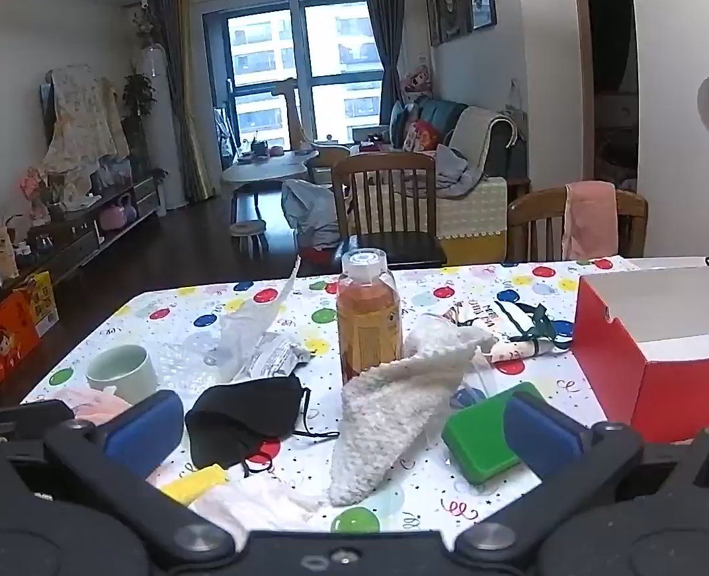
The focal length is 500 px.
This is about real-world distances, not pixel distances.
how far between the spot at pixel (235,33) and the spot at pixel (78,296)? 10.8 feet
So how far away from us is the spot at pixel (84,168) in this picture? 11.2 feet
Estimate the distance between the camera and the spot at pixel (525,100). 6.9 feet
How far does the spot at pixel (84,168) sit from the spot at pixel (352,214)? 8.4 feet
